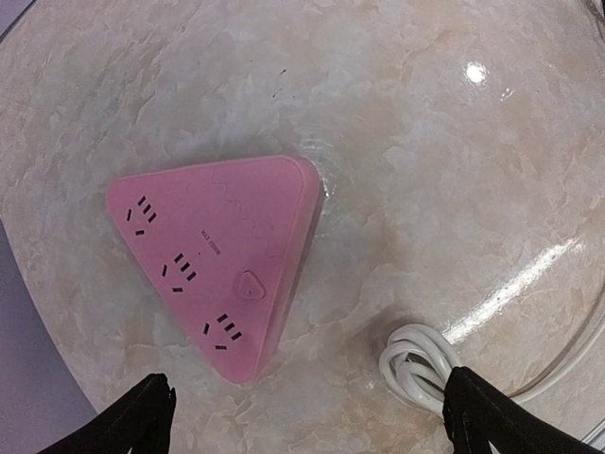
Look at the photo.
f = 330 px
**Question:** From the fingertips, how far forward (along the gripper axis) is the pink triangular power strip at [215, 232]? In cm, please. Reply in plain English.
**Answer:** The forward offset of the pink triangular power strip at [215, 232] from the gripper's fingertips along the approach axis is 9.2 cm.

**Question:** Need to align with the pink triangular power strip at [215, 232]: what's my horizontal and vertical correction? In cm, please. Reply in plain English.
**Answer:** Lining up the fingers on the pink triangular power strip at [215, 232] means moving them 4.7 cm to the left and 0.9 cm up.

